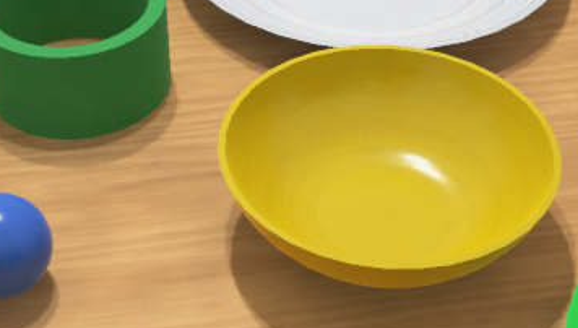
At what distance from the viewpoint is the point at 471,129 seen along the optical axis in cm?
52.0

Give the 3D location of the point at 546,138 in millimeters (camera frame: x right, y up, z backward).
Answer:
(109, 11, -483)

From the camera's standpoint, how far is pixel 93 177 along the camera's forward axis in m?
0.523

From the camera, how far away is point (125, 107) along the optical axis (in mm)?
542

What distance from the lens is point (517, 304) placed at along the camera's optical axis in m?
0.469

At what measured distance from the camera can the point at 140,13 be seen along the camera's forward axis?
0.578 metres

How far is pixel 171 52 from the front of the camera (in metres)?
0.596

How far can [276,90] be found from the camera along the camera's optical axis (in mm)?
515

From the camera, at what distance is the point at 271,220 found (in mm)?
483

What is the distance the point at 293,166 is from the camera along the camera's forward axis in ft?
1.692
